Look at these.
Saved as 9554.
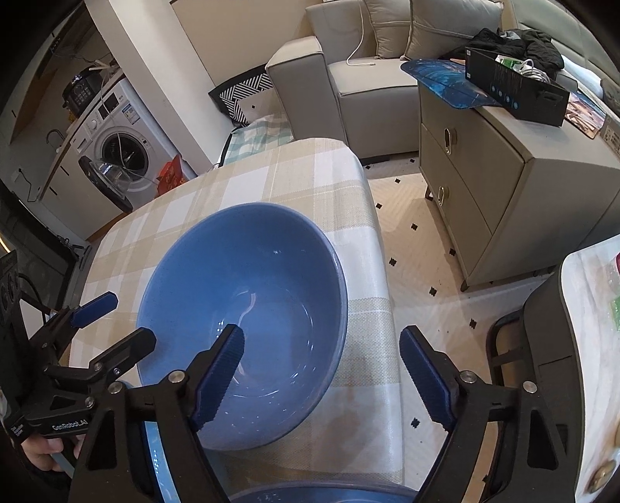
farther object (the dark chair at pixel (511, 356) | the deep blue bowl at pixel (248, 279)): dark chair
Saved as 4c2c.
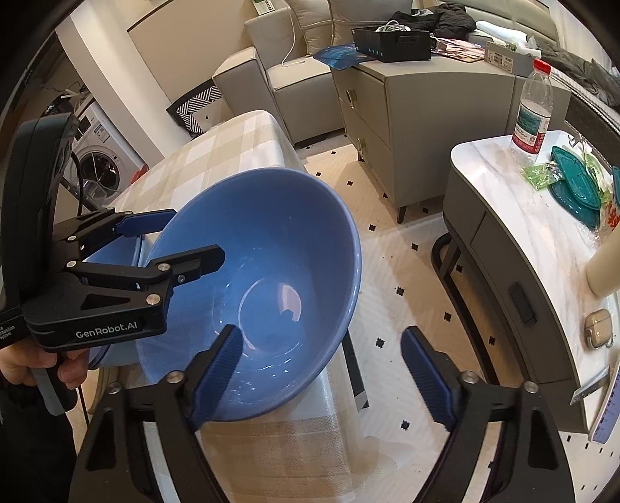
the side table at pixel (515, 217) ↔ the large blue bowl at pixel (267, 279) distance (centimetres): 36.3
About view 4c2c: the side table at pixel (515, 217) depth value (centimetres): 26.9
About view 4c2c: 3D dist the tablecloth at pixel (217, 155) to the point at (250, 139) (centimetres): 6.9
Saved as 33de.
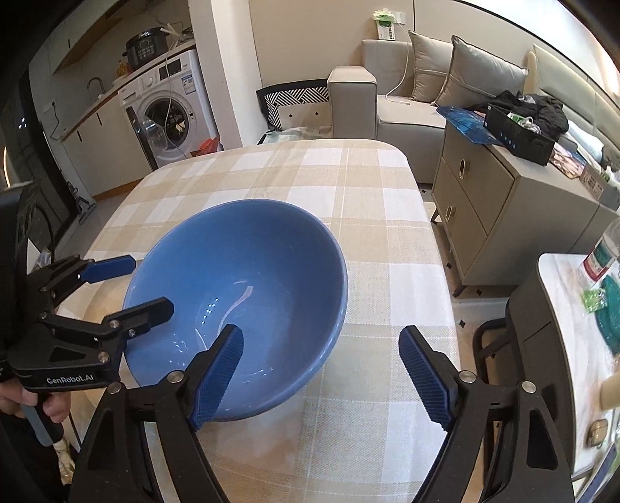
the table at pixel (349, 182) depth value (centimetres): 36.7
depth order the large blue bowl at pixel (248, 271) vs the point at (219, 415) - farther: large blue bowl at pixel (248, 271)
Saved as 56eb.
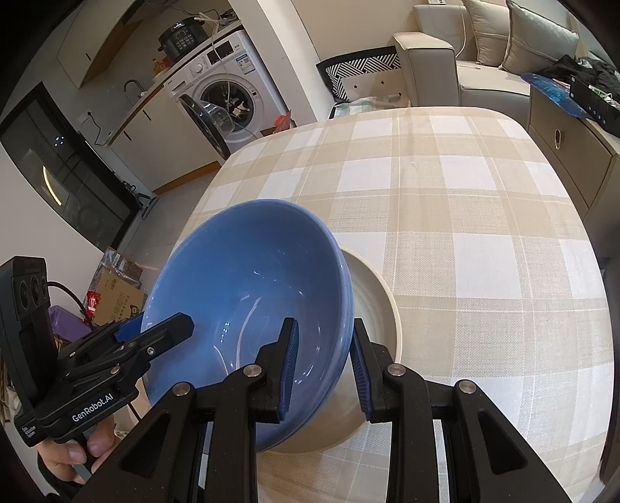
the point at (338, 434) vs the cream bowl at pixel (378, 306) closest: point at (338, 434)
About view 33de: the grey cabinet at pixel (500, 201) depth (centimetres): 38.7
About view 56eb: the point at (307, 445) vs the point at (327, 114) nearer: point at (307, 445)
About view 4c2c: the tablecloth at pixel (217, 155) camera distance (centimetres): 37.3
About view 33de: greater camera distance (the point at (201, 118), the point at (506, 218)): point at (201, 118)
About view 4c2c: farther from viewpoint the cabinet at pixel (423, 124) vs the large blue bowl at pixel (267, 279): cabinet
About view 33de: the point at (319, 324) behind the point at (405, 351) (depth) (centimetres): 5.6
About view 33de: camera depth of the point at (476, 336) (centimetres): 59.6
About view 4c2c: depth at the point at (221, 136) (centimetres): 41.4
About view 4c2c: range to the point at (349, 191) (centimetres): 84.1
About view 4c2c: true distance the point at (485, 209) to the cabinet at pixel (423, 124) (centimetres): 22.6
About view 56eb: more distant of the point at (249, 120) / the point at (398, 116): point at (249, 120)
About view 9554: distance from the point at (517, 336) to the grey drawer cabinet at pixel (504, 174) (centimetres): 48.6
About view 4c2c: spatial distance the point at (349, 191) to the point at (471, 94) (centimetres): 56.5
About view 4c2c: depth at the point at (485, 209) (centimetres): 30.6
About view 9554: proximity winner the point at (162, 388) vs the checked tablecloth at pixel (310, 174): point at (162, 388)
